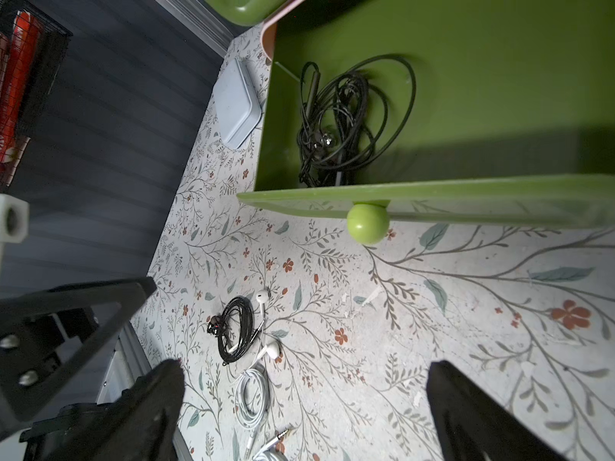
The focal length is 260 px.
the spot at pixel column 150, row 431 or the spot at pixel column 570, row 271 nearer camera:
The spot at pixel column 150, row 431
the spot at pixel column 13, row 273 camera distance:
507 millimeters
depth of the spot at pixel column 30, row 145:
492 millimeters
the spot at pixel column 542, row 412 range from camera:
153 millimeters
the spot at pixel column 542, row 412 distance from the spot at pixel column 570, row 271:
80 millimeters
